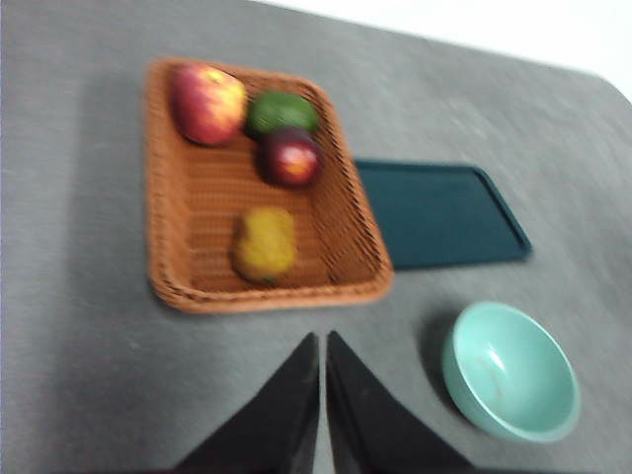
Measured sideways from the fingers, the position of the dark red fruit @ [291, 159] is 3 centimetres left.
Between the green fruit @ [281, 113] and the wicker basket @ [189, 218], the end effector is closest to the wicker basket.
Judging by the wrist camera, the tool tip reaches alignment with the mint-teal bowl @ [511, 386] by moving down.
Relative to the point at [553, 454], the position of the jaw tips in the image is higher.
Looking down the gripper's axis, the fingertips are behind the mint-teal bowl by 25 centimetres.
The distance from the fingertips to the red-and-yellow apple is 36 centimetres.
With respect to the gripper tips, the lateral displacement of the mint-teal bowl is 18 centimetres right.
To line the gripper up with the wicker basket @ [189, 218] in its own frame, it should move 12 centimetres left and 6 centimetres down.
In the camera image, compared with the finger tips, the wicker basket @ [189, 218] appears higher.
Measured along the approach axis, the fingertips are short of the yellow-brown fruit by 24 centimetres.
